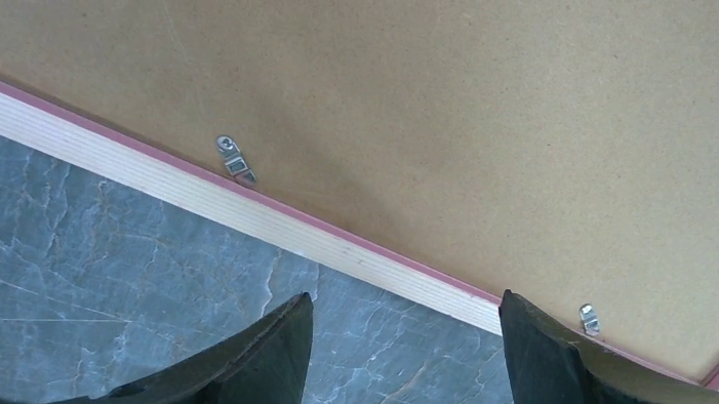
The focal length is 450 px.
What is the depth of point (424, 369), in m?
0.256
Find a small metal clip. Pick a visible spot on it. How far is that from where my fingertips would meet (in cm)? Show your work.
Where the fingertips would meet: at (407, 302), depth: about 14.9 cm
Small metal clip: at (241, 173), depth: about 19.3 cm
Ahead = object depth - fingertip depth = 19.3 - 14.9 = 4.4 cm
Right of the fingertips: about -7.3 cm
Down from the fingertips: about -5.1 cm
Total distance = sqrt(ahead^2 + right^2 + down^2) = sqrt(4.4^2 + (-7.3)^2 + (-5.1)^2) = 9.9 cm
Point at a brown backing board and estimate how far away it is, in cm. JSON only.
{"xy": [580, 149], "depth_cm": 20.4}
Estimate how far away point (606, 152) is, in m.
0.206
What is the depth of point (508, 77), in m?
0.183
